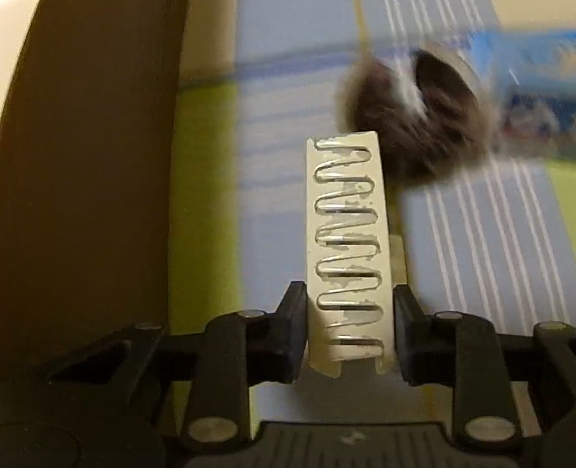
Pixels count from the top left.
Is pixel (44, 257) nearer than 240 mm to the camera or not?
yes

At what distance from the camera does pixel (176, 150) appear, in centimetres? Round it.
around 23 cm

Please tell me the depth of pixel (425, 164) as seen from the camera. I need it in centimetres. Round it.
around 18 cm

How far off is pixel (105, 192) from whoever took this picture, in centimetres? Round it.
around 16 cm

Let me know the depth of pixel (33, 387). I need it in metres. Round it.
around 0.07 m

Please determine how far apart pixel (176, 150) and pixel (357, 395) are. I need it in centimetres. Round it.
around 14 cm

